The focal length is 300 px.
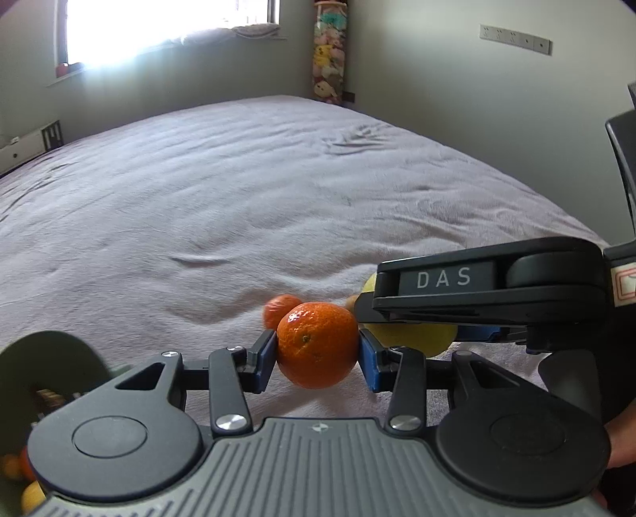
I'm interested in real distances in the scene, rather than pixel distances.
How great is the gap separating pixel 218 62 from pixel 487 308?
7.644 ft

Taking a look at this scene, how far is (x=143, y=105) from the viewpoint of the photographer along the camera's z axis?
5.185ft

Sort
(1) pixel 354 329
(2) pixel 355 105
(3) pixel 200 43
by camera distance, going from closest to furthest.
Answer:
1. (1) pixel 354 329
2. (3) pixel 200 43
3. (2) pixel 355 105

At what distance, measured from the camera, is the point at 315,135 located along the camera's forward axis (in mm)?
783

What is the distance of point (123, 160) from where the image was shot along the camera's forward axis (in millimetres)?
679

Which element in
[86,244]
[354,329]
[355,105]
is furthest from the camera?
[355,105]

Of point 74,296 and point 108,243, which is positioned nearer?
point 74,296

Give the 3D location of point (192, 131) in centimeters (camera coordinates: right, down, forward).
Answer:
(-41.8, -44.7, 84.7)

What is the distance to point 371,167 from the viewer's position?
59.4 cm

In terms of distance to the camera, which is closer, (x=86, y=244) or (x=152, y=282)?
(x=152, y=282)

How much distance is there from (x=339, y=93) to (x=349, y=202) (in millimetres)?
2148

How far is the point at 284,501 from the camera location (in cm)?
4.0

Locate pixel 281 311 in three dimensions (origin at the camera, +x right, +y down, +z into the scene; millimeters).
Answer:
(-32, 38, 245)

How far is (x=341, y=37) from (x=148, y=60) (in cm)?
146.6

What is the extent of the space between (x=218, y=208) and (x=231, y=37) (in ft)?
6.478

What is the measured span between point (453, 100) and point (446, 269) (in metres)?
1.797

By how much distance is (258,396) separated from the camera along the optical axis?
0.729ft

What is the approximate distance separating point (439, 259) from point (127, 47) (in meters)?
2.334

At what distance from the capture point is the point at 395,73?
1.687 metres

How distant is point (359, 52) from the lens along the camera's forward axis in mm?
1857

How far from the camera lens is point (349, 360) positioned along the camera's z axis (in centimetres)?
13.2

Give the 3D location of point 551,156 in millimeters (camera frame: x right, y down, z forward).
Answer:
(1123, -532, 1040)

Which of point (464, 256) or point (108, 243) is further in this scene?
point (108, 243)
